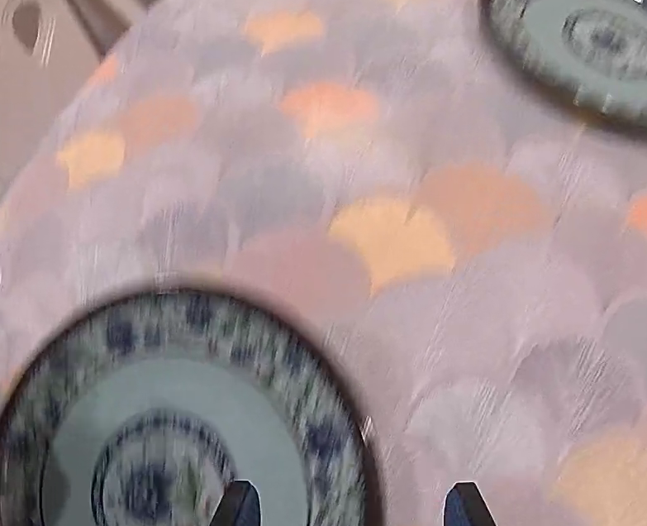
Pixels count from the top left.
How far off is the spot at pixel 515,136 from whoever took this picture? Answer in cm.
24.4 centimetres or so.
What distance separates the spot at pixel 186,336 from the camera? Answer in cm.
Looks like 19.9 centimetres.
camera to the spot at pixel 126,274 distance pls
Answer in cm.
That's 24.0 centimetres.
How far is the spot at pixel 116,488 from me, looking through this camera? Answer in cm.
It's roughly 17.9 centimetres from the lens.
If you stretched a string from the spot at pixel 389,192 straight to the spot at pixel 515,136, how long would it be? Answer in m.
About 0.075 metres.
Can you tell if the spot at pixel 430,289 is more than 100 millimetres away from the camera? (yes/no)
yes
